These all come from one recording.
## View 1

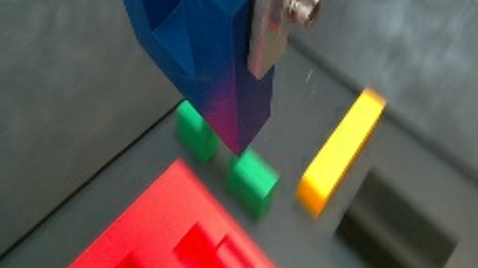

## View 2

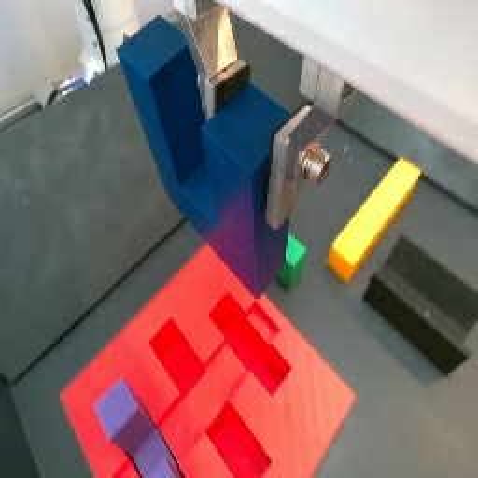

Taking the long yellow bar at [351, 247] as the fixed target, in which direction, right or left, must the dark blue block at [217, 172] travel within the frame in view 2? right
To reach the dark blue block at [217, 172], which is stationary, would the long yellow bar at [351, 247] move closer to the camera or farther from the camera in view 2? closer
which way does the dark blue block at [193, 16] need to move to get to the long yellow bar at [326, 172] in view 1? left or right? right
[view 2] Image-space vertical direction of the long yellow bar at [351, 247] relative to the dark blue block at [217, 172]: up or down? down
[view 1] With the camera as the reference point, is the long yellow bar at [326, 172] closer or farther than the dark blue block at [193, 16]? farther
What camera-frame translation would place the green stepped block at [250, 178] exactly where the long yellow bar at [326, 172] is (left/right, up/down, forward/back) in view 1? right by 10.7 centimeters, then up by 0.1 centimeters, then forward by 2.5 centimeters
